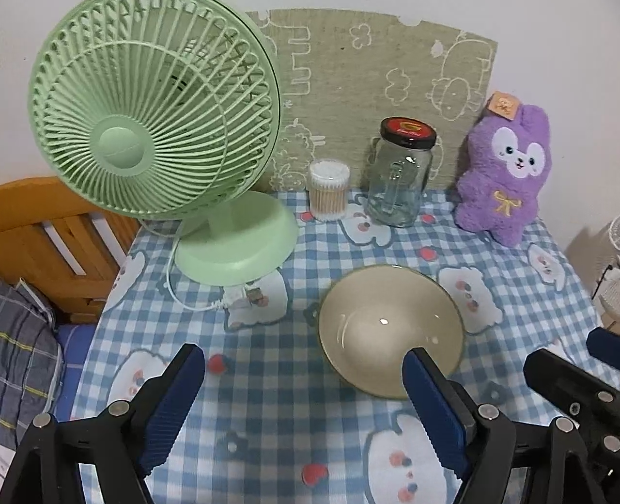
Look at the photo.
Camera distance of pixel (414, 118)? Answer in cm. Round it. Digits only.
38
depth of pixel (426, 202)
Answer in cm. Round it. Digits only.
45
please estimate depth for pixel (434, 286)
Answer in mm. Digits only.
253
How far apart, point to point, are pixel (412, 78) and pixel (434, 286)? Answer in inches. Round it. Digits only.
11
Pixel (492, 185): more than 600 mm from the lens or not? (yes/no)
no
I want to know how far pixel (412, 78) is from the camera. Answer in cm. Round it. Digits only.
34
